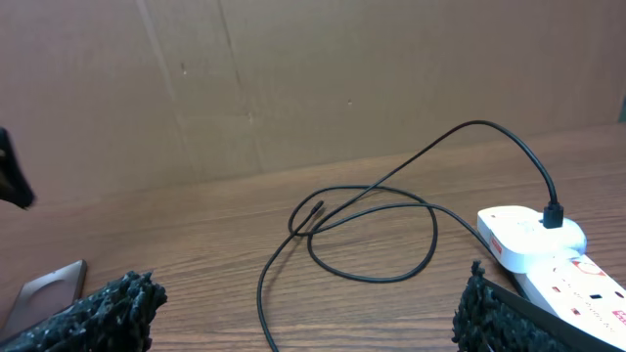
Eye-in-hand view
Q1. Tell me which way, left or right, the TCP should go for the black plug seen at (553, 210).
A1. right

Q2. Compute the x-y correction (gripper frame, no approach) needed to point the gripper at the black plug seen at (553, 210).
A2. right 21.4 cm, then down 7.4 cm

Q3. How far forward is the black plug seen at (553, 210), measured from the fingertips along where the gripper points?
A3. 17.1 cm

